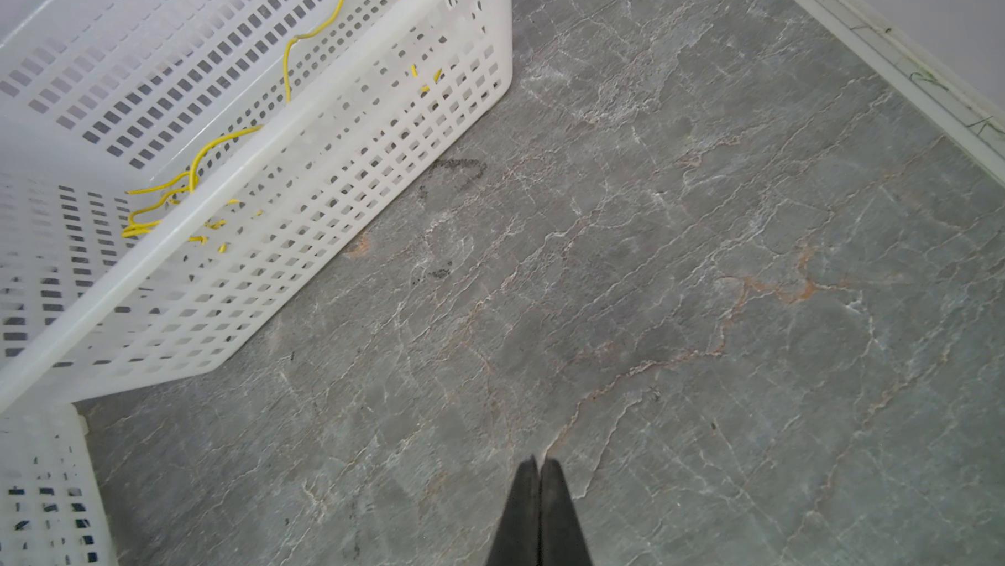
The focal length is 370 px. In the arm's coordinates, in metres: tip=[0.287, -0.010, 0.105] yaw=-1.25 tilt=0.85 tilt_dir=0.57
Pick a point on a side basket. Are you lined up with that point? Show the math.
Side basket: at (141, 64)
Going straight down, the gripper lands at: (585, 450)
Offset right in the picture ≈ -0.310 m
Offset up in the picture ≈ 0.246 m
Picture right, in the arm's axes = (cos(yaw), sin(yaw)) = (cos(-1.25), sin(-1.25)) = (0.315, -0.949)
Picture up, in the arm's axes = (-sin(yaw), cos(yaw)) = (0.949, 0.315)
Move = offset right · picture right + offset up · picture up = -0.310 · (0.315, -0.949) + 0.246 · (0.949, 0.315) = (0.136, 0.372) m
New position = tip + move = (0.287, -0.010) + (0.136, 0.372) = (0.423, 0.362) m
Distance to move = √(0.136² + 0.372²) = 0.396 m
Lined up (within 0.02 m)? 0.396 ≥ 0.02, so no
